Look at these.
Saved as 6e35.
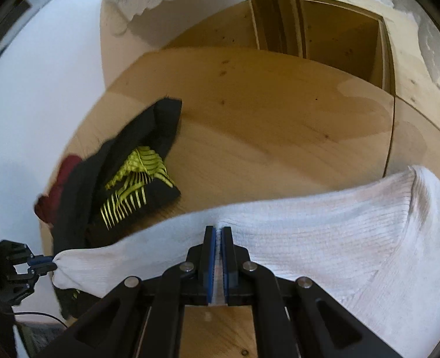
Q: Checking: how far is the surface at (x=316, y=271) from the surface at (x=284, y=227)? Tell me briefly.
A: Approximately 0.047 m.
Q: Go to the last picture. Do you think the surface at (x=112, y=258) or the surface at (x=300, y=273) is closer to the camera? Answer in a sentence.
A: That's the surface at (x=300, y=273).
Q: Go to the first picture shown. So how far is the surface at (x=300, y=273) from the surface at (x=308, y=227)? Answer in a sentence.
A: It's about 0.039 m.
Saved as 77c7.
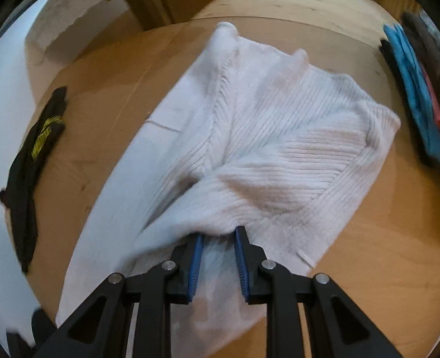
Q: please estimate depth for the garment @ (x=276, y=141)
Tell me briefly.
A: 0.130 m, roughly.
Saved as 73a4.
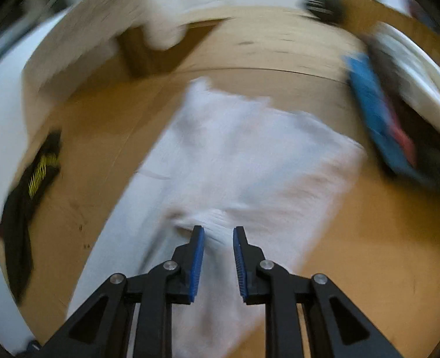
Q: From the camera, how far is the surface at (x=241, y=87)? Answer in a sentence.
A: I'd say 0.286 m.
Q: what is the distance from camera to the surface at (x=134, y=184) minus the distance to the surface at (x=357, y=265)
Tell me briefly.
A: 0.068 m behind.
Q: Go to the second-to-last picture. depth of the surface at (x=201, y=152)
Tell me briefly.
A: Looks like 0.133 m.
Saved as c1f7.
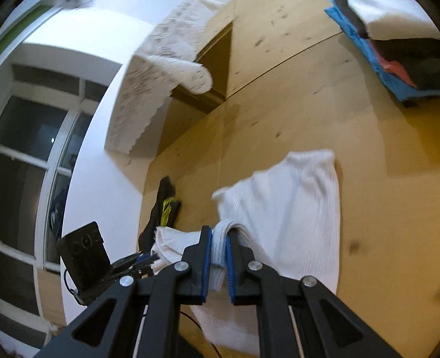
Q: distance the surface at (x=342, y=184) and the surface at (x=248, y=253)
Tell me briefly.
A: About 0.179 m, straight-line.
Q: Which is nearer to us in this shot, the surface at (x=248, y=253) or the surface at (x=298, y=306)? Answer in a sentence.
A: That's the surface at (x=298, y=306).
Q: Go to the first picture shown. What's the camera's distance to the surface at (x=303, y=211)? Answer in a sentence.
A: Its depth is about 0.139 m.
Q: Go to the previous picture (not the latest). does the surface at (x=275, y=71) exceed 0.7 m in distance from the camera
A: no
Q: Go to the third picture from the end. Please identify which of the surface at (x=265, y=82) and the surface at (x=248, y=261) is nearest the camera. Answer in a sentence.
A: That's the surface at (x=248, y=261).
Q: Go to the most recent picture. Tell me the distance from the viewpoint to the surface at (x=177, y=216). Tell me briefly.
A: Close to 0.482 m.
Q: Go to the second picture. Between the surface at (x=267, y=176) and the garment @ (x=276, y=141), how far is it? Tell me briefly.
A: roughly 0.031 m
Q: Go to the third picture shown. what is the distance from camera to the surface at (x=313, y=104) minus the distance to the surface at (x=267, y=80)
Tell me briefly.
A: Close to -0.044 m.
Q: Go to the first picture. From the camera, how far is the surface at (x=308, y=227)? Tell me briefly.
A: Close to 0.133 m.
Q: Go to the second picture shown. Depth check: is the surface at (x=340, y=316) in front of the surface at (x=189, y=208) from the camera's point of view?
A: yes
